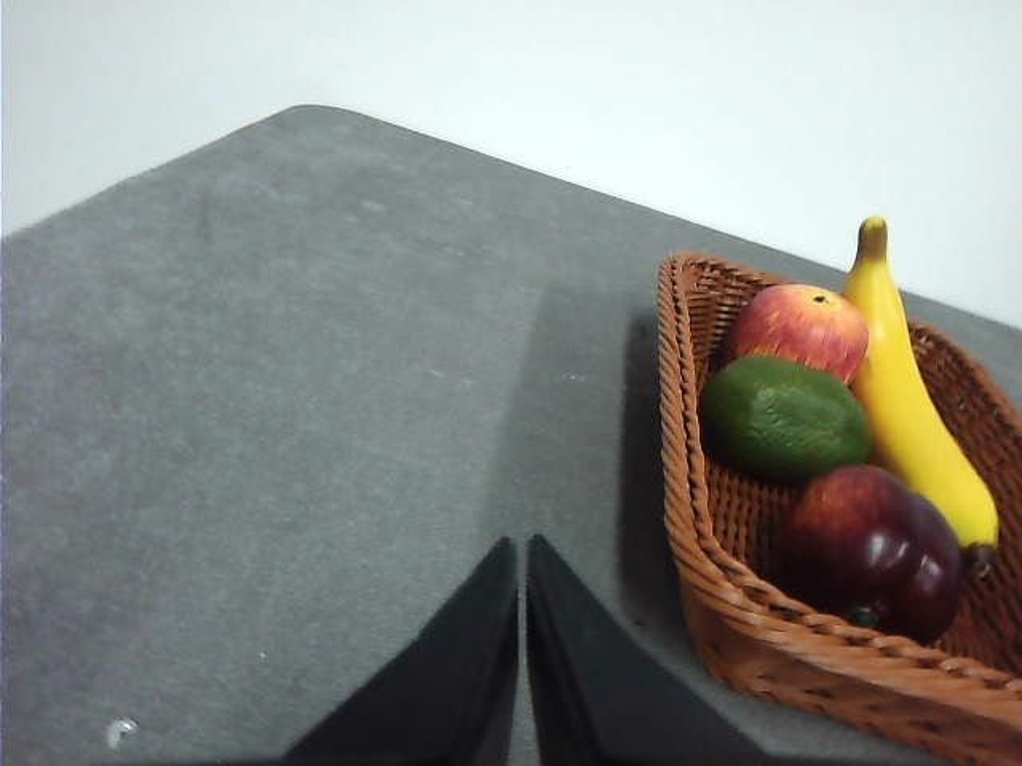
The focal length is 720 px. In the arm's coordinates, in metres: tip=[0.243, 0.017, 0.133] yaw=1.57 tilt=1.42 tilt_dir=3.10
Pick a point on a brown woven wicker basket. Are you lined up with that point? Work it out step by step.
Brown woven wicker basket: pixel (703, 544)
Spot straight below the gripper: below the image
Error right in the image ≈ 0.070 m
Error up in the image ≈ 0.077 m
Image right, in the arm's axes = (cos(yaw), sin(yaw)) = (cos(1.57), sin(1.57)) = (0.001, 1.000)
Image up, in the arm's axes = (-sin(yaw), cos(yaw)) = (-1.000, 0.001)
Move = error right × image right + error up × image up = 0.070 × (0.001, 1.000) + 0.077 × (-1.000, 0.001) = (-0.077, 0.070) m
Goal = tip + move = (0.243, 0.017) + (-0.077, 0.070) = (0.166, 0.087) m
Distance to move = √((-0.077)² + 0.070²) = 0.104 m
Lined up (within 0.02 m)? 0.104 ≥ 0.02, so no
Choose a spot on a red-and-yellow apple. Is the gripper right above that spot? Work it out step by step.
Red-and-yellow apple: pixel (799, 327)
Spot straight below the gripper: below the image
Error right in the image ≈ 0.154 m
Error up in the image ≈ 0.245 m
Image right, in the arm's axes = (cos(yaw), sin(yaw)) = (cos(1.57), sin(1.57)) = (0.001, 1.000)
Image up, in the arm's axes = (-sin(yaw), cos(yaw)) = (-1.000, 0.001)
Move = error right × image right + error up × image up = 0.154 × (0.001, 1.000) + 0.245 × (-1.000, 0.001) = (-0.245, 0.154) m
Goal = tip + move = (0.243, 0.017) + (-0.245, 0.154) = (-0.002, 0.171) m
Distance to move = √((-0.245)² + 0.154²) = 0.289 m
Lined up (within 0.02 m)? 0.289 ≥ 0.02, so no
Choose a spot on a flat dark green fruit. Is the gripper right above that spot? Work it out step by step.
Flat dark green fruit: pixel (783, 418)
Spot straight below the gripper: below the image
Error right in the image ≈ 0.135 m
Error up in the image ≈ 0.183 m
Image right, in the arm's axes = (cos(yaw), sin(yaw)) = (cos(1.57), sin(1.57)) = (0.001, 1.000)
Image up, in the arm's axes = (-sin(yaw), cos(yaw)) = (-1.000, 0.001)
Move = error right × image right + error up × image up = 0.135 × (0.001, 1.000) + 0.183 × (-1.000, 0.001) = (-0.183, 0.135) m
Goal = tip + move = (0.243, 0.017) + (-0.183, 0.135) = (0.060, 0.152) m
Distance to move = √((-0.183)² + 0.135²) = 0.227 m
Lined up (within 0.02 m)? 0.227 ≥ 0.02, so no
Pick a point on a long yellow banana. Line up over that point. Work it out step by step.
Long yellow banana: pixel (911, 407)
Spot straight below the gripper: below the image
Error right in the image ≈ 0.217 m
Error up in the image ≈ 0.222 m
Image right, in the arm's axes = (cos(yaw), sin(yaw)) = (cos(1.57), sin(1.57)) = (0.001, 1.000)
Image up, in the arm's axes = (-sin(yaw), cos(yaw)) = (-1.000, 0.001)
Move = error right × image right + error up × image up = 0.217 × (0.001, 1.000) + 0.222 × (-1.000, 0.001) = (-0.222, 0.217) m
Goal = tip + move = (0.243, 0.017) + (-0.222, 0.217) = (0.021, 0.234) m
Distance to move = √((-0.222)² + 0.217²) = 0.310 m
Lined up before moving (within 0.02 m)? 0.310 ≥ 0.02, so no
